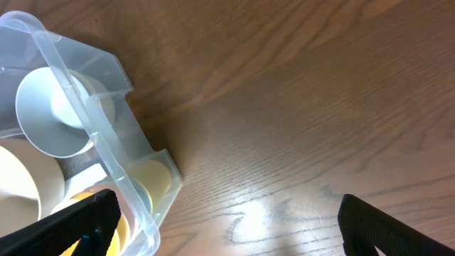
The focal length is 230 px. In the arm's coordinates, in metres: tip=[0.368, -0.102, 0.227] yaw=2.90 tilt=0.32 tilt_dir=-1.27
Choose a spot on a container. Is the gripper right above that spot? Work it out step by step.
Container: at (25, 40)
Spot straight below the gripper: (254, 125)
Offset right in the picture ≈ -0.248 m
Offset up in the picture ≈ 0.103 m
Picture right, in the arm's axes = (cos(yaw), sin(yaw)) = (cos(2.90), sin(2.90)) = (-0.971, 0.239)
Picture up, in the arm's axes = (-sin(yaw), cos(yaw)) = (-0.239, -0.971)
Move = offset right × picture right + offset up × picture up = -0.248 × (-0.971, 0.239) + 0.103 × (-0.239, -0.971) = (0.216, -0.159) m
Target = tip + move = (0.368, -0.102) + (0.216, -0.159) = (0.584, -0.261) m
Distance to move = √(0.216² + (-0.159)²) = 0.268 m
Lined up (within 0.02 m)? 0.268 ≥ 0.02, so no
